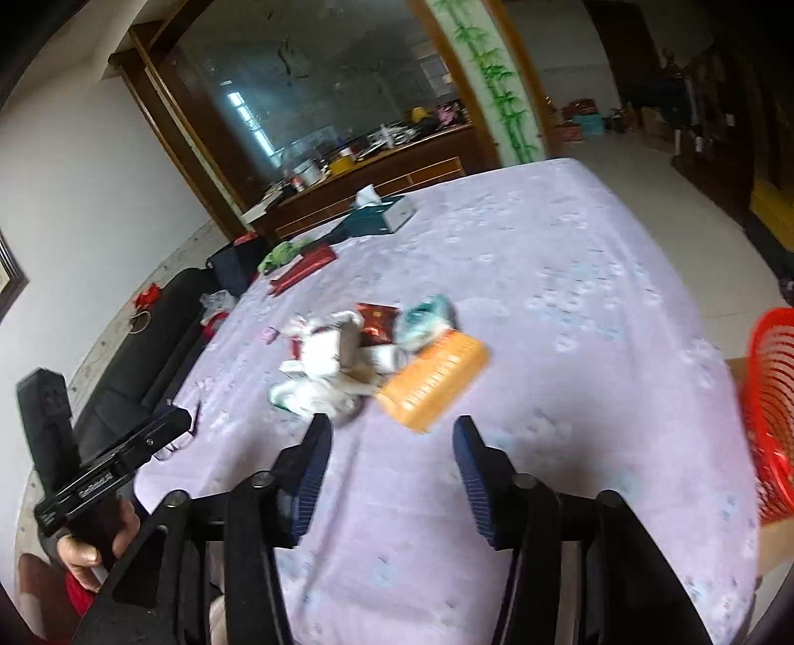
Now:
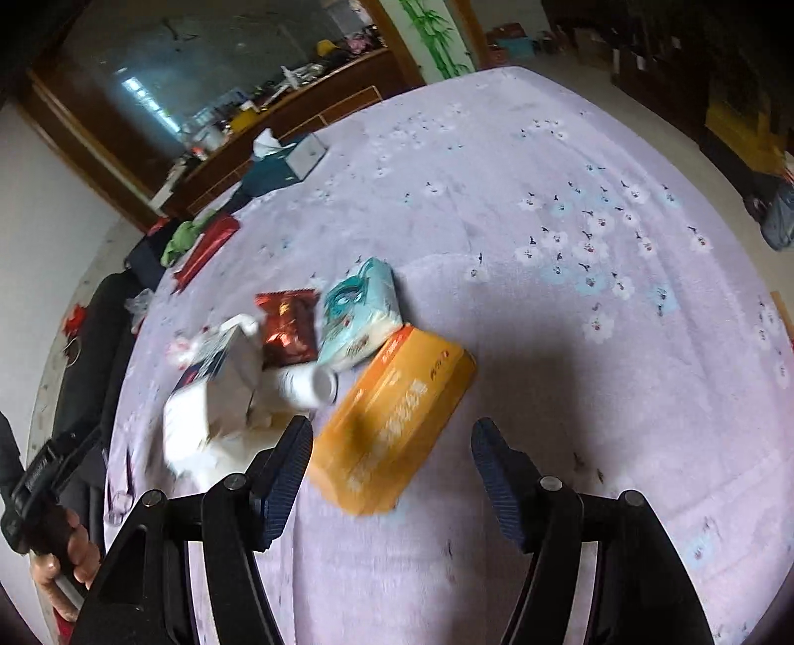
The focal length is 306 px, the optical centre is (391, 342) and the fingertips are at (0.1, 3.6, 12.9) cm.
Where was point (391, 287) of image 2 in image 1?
[449, 311]
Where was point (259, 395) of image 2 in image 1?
[354, 359]
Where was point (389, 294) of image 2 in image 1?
[447, 314]
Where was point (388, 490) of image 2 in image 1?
[428, 413]
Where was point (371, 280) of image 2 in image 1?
[438, 305]
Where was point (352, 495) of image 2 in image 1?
[406, 411]
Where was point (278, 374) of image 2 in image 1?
[369, 349]
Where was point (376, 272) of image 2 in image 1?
[441, 302]
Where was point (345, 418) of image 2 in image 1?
[408, 372]
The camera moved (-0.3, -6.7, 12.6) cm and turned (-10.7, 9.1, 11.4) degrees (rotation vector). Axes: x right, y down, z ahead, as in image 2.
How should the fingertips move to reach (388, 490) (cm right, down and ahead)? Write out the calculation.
In image 1: (428, 413)
Lens distortion: small
Without the rotation = (428, 413) rotated by (10.7, -9.1, -11.4) degrees = (386, 351)
Shift in y = 351 - 490 = -139 px
Pixels from centre = 351 - 342 = 9 px
Depth = (focal length * move down - pixels from centre * move ahead) / shift = (306 * (-6.7) - 9 * 12.6) / (-139) = (-2050.2 - 113.4) / (-139) = -2163.6 / (-139) = 15.6 cm
Right of the camera ~ -0.1 cm
Down from the camera ~ 8.3 cm
From the fingertips = (right, down, depth) - fingertips = (-0.1, 8.3, 15.6) - (0.1, 3.6, 12.9) = (-0.2, 4.7, 2.7) cm
Between the fingers? no
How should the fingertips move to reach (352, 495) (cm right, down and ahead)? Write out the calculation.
In image 1: (406, 411)
Lens distortion: too large to triangulate
Depth ~ 14.2 cm
Right of the camera ~ -2.0 cm
Down from the camera ~ 7.9 cm
From the fingertips = (right, down, depth) - fingertips = (-2.0, 7.9, 14.2) - (0.1, 3.6, 12.9) = (-2.1, 4.3, 1.3) cm
Between the fingers? no
